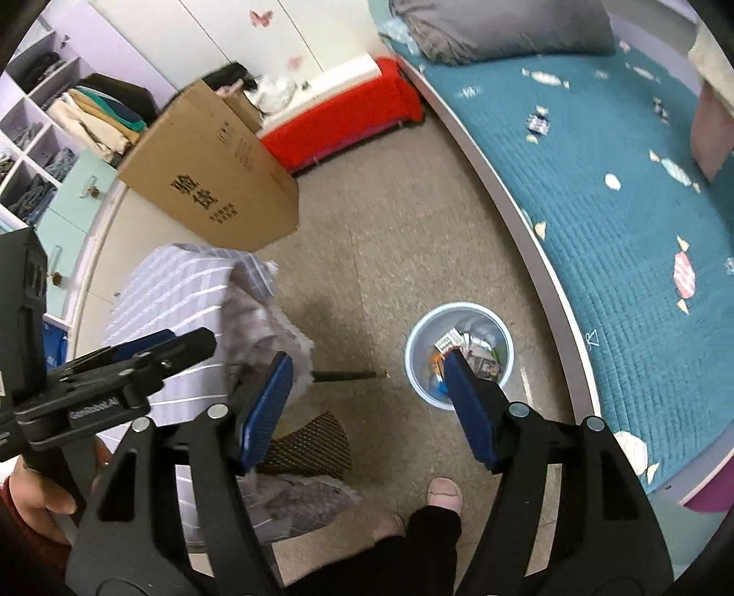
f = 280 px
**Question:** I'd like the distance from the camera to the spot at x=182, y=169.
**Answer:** The spot at x=182, y=169 sits about 87.0 cm away.

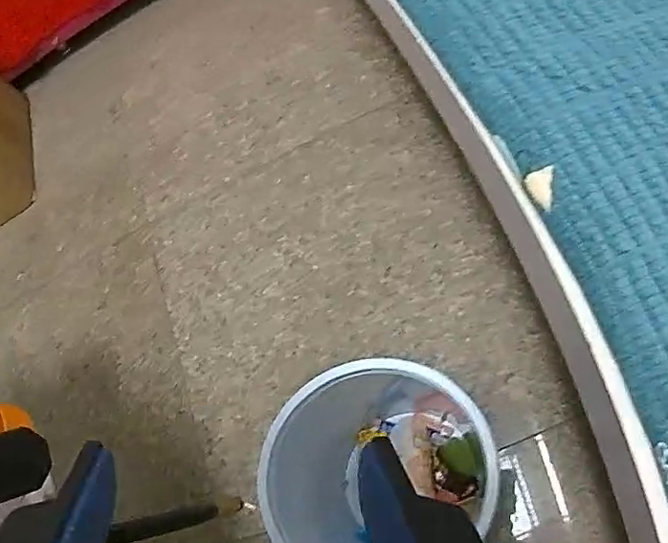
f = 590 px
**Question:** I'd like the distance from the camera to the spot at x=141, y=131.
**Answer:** The spot at x=141, y=131 sits about 115.9 cm away.

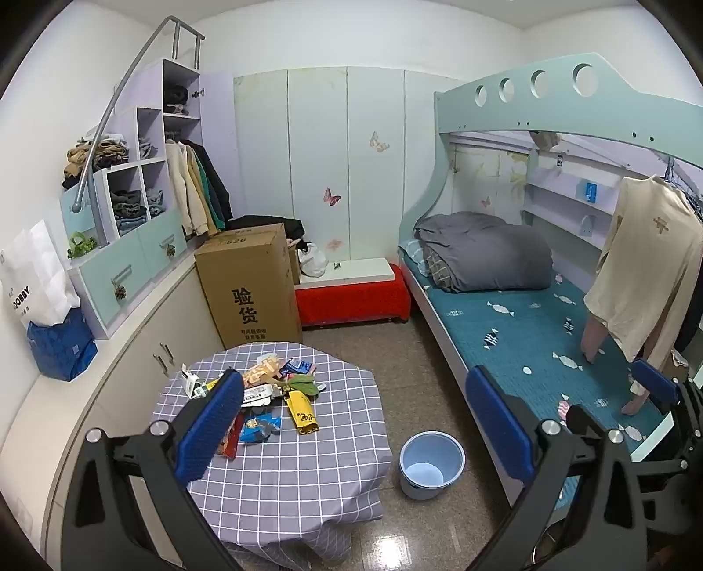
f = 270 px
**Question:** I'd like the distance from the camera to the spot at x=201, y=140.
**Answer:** The spot at x=201, y=140 sits about 140.3 cm away.

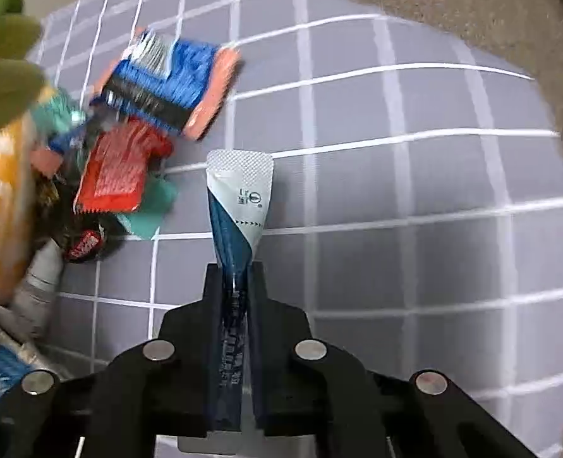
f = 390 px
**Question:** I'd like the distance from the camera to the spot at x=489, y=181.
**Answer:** The spot at x=489, y=181 sits about 13.2 cm away.

